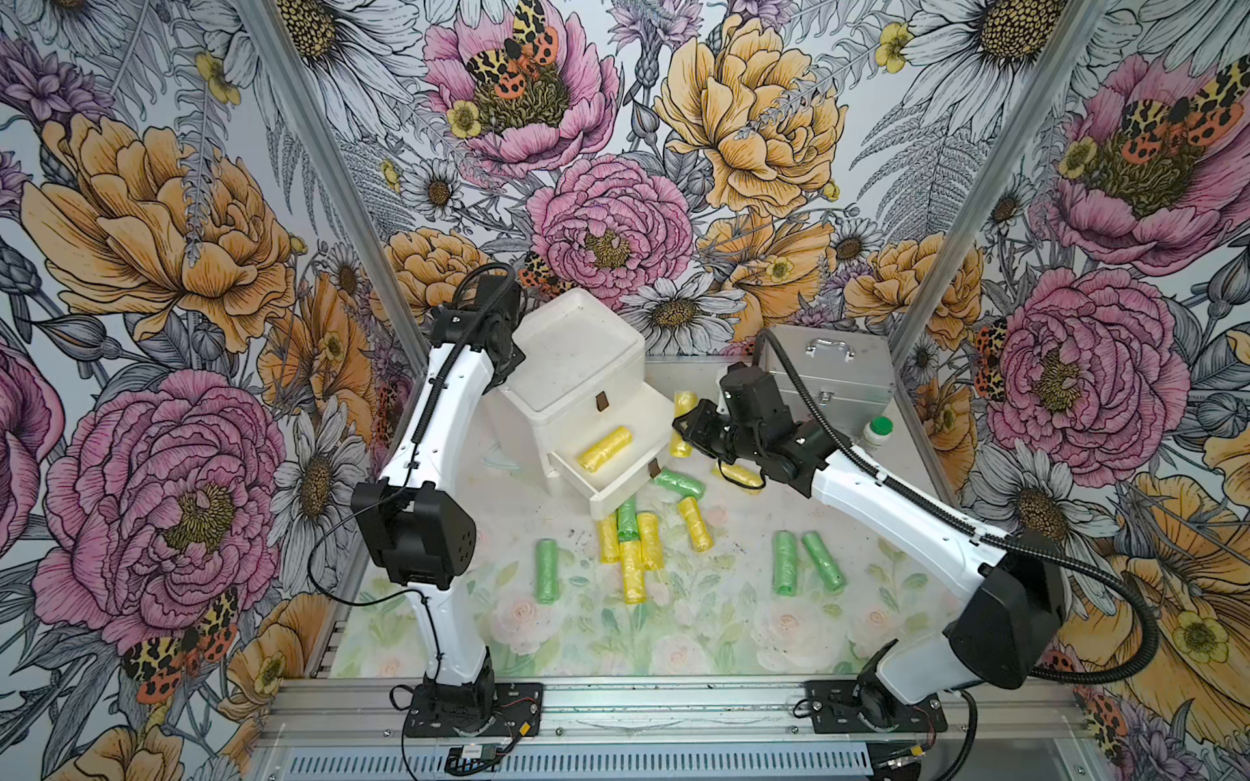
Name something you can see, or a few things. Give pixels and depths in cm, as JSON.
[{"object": "aluminium front rail", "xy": [563, 729], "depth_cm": 74.5}, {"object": "yellow bag roll", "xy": [650, 528], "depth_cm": 92.8}, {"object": "yellow bag roll front", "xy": [633, 550], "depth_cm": 89.7}]
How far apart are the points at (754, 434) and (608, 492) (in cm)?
32.7
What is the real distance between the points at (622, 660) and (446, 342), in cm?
57.4
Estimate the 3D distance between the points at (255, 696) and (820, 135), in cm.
127.7
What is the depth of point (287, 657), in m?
0.793
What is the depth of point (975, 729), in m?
0.694
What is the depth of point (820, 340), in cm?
105.3
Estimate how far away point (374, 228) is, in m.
0.998
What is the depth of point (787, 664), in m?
0.801
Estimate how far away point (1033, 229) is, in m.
0.841
